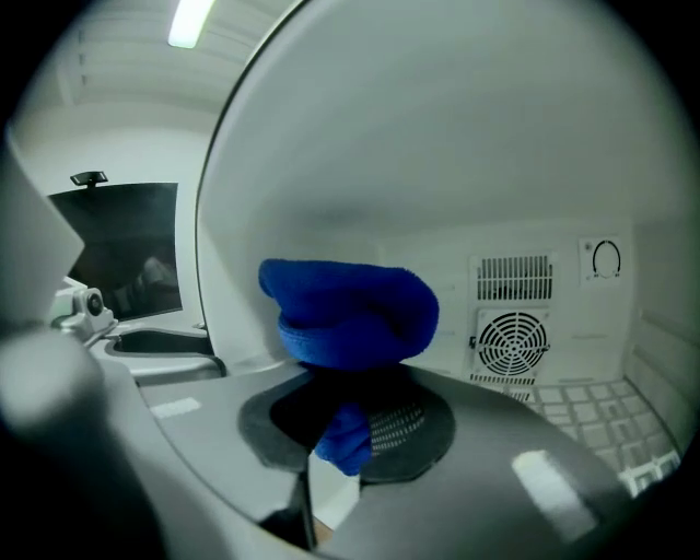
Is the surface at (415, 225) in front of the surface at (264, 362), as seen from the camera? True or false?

false

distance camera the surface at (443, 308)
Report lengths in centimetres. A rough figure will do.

19 centimetres

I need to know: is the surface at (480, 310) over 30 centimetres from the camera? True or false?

false

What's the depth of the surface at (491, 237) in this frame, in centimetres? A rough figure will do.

15 centimetres

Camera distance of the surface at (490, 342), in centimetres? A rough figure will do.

15 centimetres

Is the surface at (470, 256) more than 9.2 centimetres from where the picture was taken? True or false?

true

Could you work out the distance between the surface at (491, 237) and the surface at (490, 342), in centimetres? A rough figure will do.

12 centimetres

